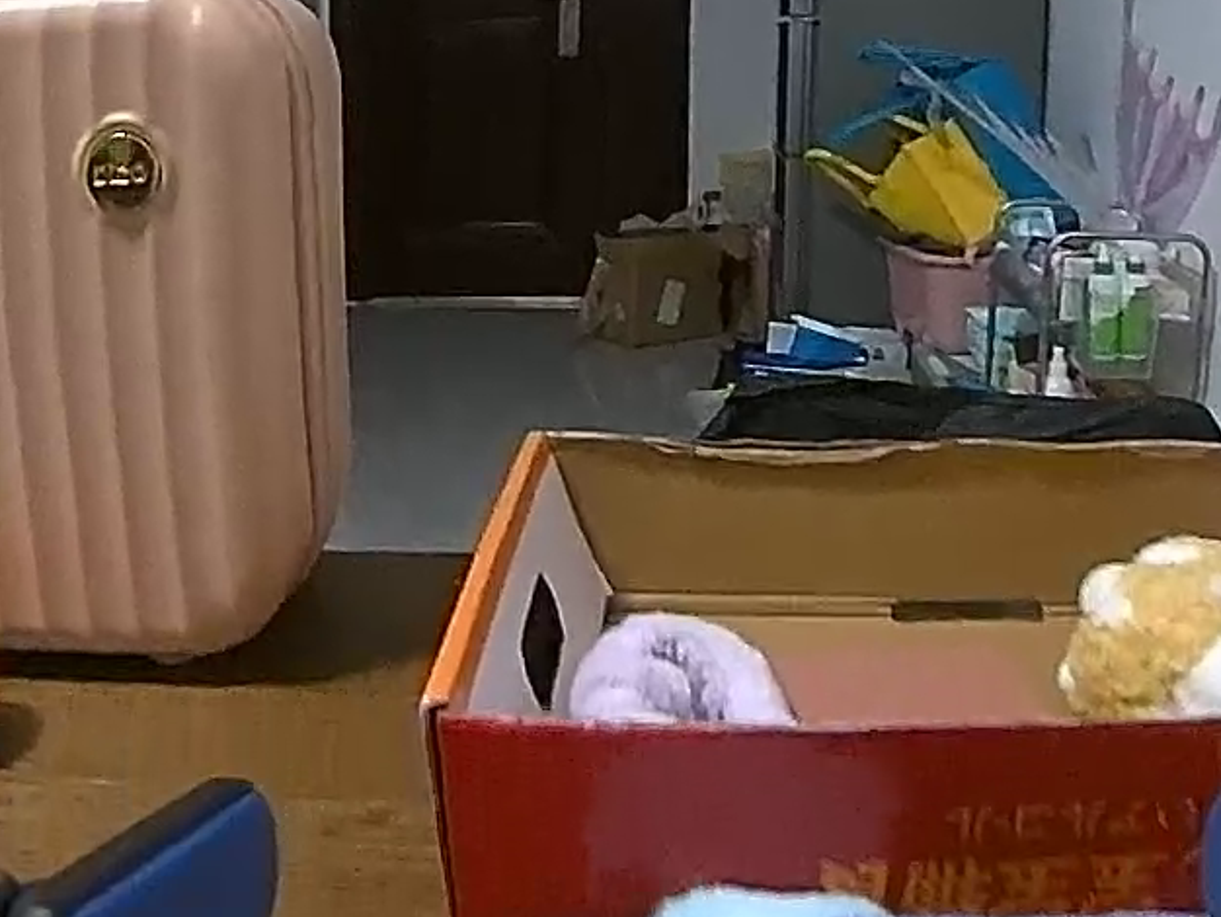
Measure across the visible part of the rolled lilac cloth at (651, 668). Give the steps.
Real size ≈ 5.2 cm
Edge pixels: (577, 666), (772, 672)
Apparent size = √((772 - 577)² + (672 - 666)²) = 195 px
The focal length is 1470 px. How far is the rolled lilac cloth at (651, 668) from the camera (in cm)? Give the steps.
Depth = focal length · real size / apparent size = 1470 · 5.2 / 195 = 39.2 cm
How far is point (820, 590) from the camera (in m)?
0.547
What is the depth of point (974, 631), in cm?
53.3
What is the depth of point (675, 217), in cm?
479.0
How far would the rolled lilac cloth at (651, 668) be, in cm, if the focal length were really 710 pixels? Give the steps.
Depth = focal length · real size / apparent size = 710 · 5.2 / 195 = 18.9 cm
